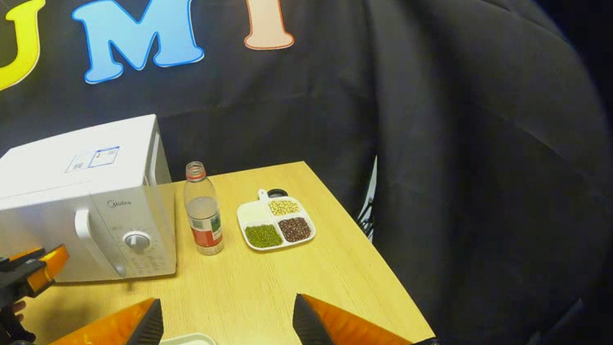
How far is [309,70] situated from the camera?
75.6cm

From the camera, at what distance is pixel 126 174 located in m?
0.29

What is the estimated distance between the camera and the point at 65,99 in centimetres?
44.0

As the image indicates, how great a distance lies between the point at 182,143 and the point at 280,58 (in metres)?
0.40

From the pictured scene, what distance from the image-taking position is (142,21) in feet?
1.54

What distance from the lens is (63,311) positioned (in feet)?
0.84

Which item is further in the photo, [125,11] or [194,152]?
[194,152]

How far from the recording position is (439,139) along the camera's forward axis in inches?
26.38

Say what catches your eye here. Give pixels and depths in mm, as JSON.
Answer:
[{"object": "dial", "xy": [137, 240], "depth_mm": 317}, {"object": "divided tray", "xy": [278, 223], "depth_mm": 551}, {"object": "bottle", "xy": [204, 210], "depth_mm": 406}]

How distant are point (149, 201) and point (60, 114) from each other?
50.1 centimetres

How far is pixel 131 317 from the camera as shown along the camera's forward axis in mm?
89

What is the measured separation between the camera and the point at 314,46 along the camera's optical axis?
2.398 feet

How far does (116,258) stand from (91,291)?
0.13 metres

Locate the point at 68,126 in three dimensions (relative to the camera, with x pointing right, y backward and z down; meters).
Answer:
(-0.612, -0.475, -0.165)

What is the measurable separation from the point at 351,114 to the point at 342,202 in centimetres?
37.4

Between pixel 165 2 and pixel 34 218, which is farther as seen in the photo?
pixel 165 2

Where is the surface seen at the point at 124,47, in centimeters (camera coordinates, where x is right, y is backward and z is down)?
(-42.1, -47.7, -38.5)

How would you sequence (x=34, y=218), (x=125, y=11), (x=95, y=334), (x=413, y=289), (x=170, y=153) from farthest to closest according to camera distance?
(x=413, y=289) > (x=170, y=153) > (x=125, y=11) > (x=34, y=218) > (x=95, y=334)
